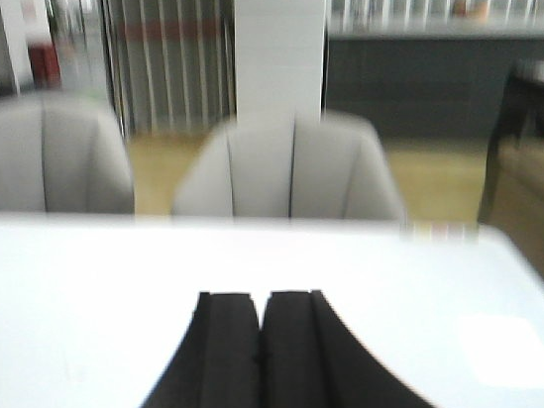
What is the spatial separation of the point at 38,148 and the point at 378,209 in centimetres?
83.8

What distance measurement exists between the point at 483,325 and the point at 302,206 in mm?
471

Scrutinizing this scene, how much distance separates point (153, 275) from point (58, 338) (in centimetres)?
17.3

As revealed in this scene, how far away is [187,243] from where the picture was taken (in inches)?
34.17

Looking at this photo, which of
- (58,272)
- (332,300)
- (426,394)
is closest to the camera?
(426,394)

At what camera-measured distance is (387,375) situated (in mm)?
84

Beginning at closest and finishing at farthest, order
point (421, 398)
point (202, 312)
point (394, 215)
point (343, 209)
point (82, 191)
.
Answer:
point (421, 398), point (202, 312), point (394, 215), point (343, 209), point (82, 191)

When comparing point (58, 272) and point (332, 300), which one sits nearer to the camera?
point (332, 300)

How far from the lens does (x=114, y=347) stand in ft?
2.051

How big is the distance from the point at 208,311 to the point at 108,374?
1.779 ft

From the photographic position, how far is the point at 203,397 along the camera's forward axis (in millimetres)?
80

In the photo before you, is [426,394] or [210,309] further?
[426,394]

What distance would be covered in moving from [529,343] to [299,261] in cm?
33.9

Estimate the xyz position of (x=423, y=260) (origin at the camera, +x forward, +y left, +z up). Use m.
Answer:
(0.822, -0.250, -0.094)

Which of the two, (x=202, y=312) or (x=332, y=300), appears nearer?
(x=202, y=312)

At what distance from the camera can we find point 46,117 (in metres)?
1.197

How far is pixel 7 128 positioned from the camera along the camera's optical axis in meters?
1.175

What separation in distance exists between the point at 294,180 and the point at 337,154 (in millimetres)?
110

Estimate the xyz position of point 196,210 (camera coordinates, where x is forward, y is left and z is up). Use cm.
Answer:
(100.9, 15.7, -1.3)

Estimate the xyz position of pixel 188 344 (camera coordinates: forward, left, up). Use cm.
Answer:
(9.3, 1.6, -2.7)

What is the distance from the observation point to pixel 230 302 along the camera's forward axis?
0.109 m

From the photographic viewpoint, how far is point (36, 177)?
47.51 inches

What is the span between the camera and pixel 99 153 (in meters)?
1.146
